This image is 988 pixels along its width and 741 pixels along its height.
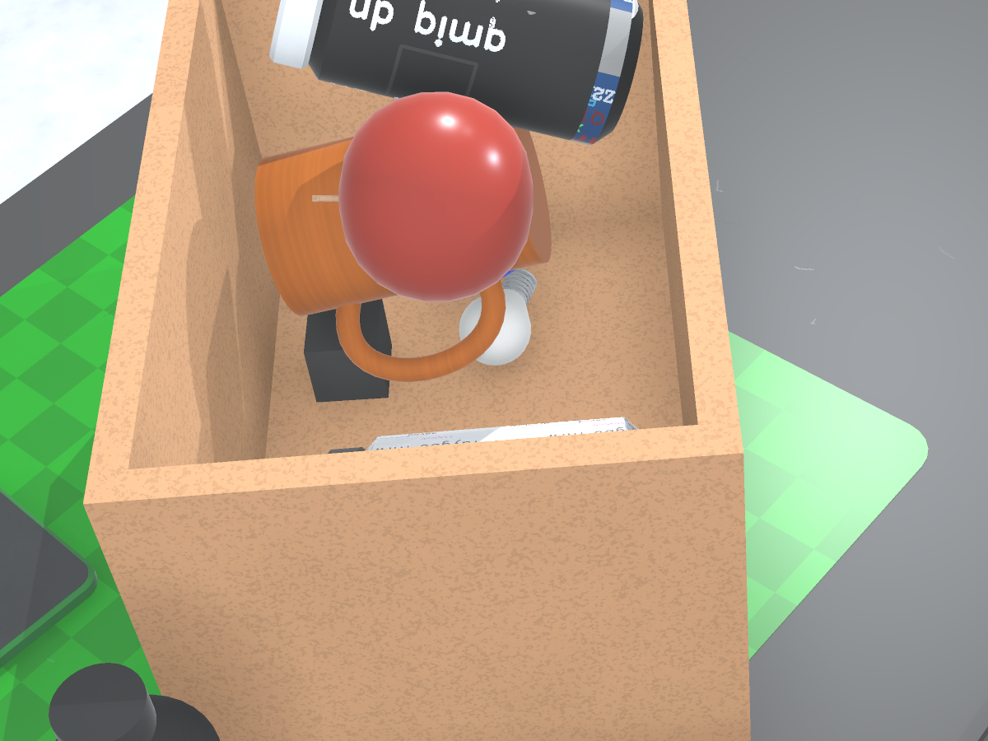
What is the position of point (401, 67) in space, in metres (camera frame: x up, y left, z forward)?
(0.112, 0.034, 0.733)

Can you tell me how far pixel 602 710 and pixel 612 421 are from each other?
0.104 meters

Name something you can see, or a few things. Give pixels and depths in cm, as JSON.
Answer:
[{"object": "bulb", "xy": [513, 322], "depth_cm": 83.2}]

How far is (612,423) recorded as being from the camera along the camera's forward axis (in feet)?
2.347

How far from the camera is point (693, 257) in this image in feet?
2.117

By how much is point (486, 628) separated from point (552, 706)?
52mm

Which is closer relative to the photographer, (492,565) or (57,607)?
(492,565)

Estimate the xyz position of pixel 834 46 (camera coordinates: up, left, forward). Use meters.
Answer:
(0.160, -0.168, 0.979)

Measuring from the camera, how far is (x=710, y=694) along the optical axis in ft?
2.230

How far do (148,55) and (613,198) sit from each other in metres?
1.607

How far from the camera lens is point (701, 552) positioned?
0.622 m

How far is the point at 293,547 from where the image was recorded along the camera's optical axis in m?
0.618

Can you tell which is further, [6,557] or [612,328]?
[612,328]

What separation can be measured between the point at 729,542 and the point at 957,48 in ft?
1.428

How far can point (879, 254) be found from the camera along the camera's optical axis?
2.877 feet

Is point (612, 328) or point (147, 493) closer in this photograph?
point (147, 493)

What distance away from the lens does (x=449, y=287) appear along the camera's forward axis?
0.716 meters

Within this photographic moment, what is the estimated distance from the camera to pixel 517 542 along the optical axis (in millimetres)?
617
